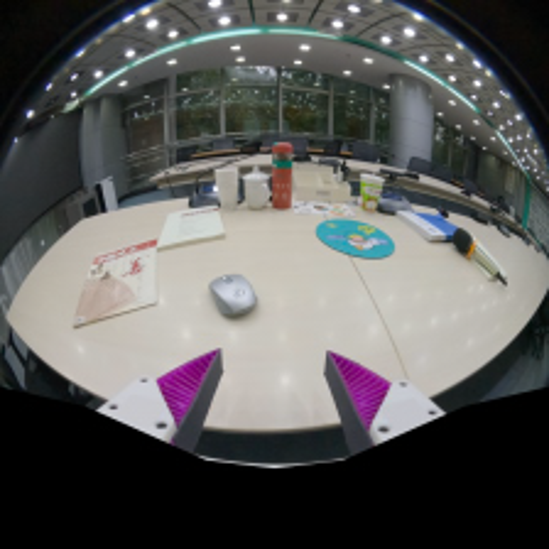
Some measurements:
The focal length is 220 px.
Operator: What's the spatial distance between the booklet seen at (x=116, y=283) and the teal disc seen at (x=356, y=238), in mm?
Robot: 587 millimetres.
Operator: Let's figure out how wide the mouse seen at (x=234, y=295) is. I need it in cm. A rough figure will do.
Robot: 6 centimetres.
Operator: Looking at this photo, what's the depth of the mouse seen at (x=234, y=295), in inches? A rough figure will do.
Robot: 13 inches.
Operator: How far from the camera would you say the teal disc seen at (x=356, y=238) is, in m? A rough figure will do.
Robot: 0.53 metres.
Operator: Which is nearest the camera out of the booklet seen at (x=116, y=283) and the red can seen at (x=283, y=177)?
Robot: The booklet.
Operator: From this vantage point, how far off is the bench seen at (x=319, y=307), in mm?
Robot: 336 millimetres.
